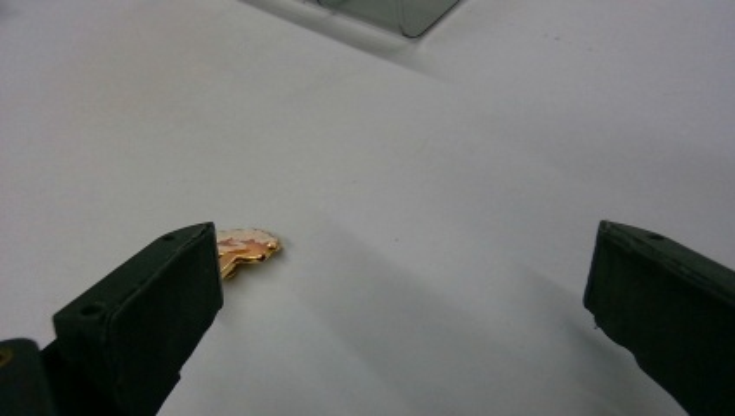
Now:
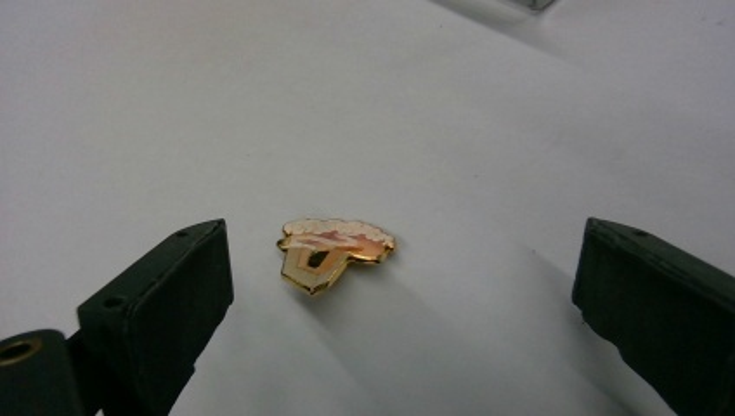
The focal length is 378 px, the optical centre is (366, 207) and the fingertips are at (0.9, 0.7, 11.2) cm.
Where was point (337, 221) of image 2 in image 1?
[235, 230]
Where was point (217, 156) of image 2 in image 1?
[144, 185]
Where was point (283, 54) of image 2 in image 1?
[204, 93]
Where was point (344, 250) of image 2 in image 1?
[234, 253]
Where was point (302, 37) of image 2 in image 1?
[221, 77]
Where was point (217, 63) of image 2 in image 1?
[148, 105]
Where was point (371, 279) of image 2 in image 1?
[262, 277]
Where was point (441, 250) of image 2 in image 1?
[320, 246]
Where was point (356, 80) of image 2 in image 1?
[263, 110]
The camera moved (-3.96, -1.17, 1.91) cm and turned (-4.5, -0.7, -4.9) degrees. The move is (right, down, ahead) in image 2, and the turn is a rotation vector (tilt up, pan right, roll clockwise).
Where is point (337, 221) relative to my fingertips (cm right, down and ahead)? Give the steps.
In image 1: (235, 230)
Lens distortion: small
Corrected for the turn = (235, 230) rotated by (4.5, 0.7, 4.9) degrees = (240, 189)
Parallax in x = 240 - 337 = -97 px
Pixels from centre = 240 - 366 = -126 px
Depth = (focal length · move right - pixels from centre · move ahead) / parallax = (378 · (-3.96) - (-126) · 1.91) / (-97) = (-1496.88 - (-240.66)) / (-97) = -1256.22 / (-97) = 13.0 cm
Right of the camera = (x - centre x) · depth / focal length = (337 - 366) · 13.0 / 378 = -1.0 cm
Down from the camera = (y - centre y) · depth / focal length = (221 - 207) · 13.0 / 378 = 0.5 cm
From the fingertips = (right, down, depth) - fingertips = (-1.0, 0.5, 13.0) - (0.9, 0.7, 11.2) = (-1.9, -0.2, 1.8) cm
Between the fingers? no
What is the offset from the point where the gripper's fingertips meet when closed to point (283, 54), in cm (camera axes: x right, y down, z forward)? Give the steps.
In image 1: (204, 93)
Lens distortion: small
Corrected for the turn = (204, 93) rotated by (4.5, 0.7, 4.9) degrees = (217, 47)
Parallax in x = 217 - 283 = -66 px
Pixels from centre = 217 - 366 = -149 px
Depth = (focal length · move right - pixels from centre · move ahead) / parallax = (378 · (-3.96) - (-149) · 1.91) / (-66) = (-1496.88 - (-284.59)) / (-66) = -1212.29 / (-66) = 18.4 cm
Right of the camera = (x - centre x) · depth / focal length = (283 - 366) · 18.4 / 378 = -4.0 cm
Down from the camera = (y - centre y) · depth / focal length = (54 - 207) · 18.4 / 378 = -7.4 cm
From the fingertips = (right, down, depth) - fingertips = (-4.0, -7.4, 18.4) - (0.9, 0.7, 11.2) = (-4.9, -8.1, 7.2) cm
Between the fingers? no
